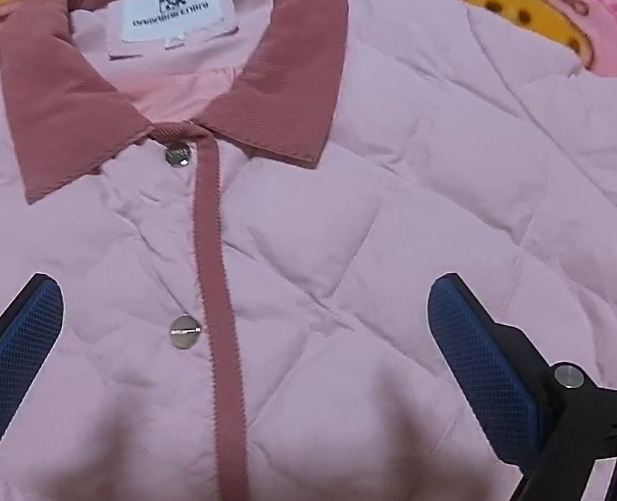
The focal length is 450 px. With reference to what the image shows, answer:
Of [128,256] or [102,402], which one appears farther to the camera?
[128,256]

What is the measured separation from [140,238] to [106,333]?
48 millimetres

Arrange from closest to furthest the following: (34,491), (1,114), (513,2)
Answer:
(34,491), (1,114), (513,2)

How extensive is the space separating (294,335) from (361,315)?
1.16 inches

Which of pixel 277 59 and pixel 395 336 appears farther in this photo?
pixel 277 59

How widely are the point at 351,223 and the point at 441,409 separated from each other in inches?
3.69

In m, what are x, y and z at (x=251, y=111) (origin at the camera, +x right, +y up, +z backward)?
(-0.029, 0.071, -0.222)

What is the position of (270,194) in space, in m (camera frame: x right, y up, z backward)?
(-0.018, 0.027, -0.211)

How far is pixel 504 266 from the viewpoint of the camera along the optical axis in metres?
0.20

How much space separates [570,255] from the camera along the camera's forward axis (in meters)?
0.20

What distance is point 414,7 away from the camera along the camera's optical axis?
25.5 centimetres

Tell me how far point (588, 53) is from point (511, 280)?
0.761ft

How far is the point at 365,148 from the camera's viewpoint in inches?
8.68

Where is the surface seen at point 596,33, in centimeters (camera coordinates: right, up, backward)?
(26.0, 16.7, -29.8)

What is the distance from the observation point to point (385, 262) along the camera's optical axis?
0.20 m

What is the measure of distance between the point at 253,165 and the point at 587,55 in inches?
11.26

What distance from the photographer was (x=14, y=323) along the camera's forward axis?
8.2 centimetres

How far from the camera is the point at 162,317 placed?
187 mm

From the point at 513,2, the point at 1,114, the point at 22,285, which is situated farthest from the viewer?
the point at 513,2

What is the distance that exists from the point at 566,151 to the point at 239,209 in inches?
7.07

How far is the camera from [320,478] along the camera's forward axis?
0.537 ft

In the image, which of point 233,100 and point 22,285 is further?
point 233,100

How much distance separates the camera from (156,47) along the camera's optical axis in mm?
246
